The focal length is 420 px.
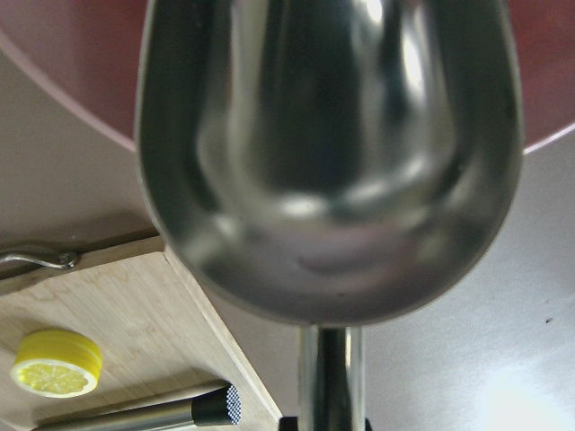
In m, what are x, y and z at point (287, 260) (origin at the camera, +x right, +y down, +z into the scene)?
(0.000, 0.013, 0.118)

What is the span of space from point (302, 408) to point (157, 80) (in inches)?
3.54

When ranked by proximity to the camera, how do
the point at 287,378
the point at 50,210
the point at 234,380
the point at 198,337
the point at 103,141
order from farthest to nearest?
the point at 287,378 > the point at 234,380 > the point at 198,337 > the point at 50,210 > the point at 103,141

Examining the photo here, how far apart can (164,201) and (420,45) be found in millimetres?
88

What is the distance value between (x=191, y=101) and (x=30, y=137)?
6.05 inches

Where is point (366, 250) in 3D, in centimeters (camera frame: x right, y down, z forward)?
(2.3, 1.1, 12.3)

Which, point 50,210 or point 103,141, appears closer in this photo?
point 103,141

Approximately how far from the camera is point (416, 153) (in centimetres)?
12.7

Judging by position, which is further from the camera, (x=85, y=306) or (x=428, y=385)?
(x=428, y=385)

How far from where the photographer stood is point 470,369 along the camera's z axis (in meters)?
0.419

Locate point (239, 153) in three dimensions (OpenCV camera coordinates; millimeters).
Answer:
(-14, -18, 121)

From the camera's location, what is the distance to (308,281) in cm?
11.2

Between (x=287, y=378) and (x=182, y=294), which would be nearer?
(x=182, y=294)

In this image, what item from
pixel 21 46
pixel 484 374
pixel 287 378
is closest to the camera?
pixel 21 46

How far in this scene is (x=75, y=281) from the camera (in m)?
0.269

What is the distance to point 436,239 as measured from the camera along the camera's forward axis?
12.4 cm

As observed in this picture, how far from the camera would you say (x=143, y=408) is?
1.220ft

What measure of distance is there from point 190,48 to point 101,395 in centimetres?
35.3

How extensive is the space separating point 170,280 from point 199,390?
148mm

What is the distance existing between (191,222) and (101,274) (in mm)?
185

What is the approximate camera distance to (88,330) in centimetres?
30.4

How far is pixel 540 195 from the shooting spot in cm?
27.3

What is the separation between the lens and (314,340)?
95mm
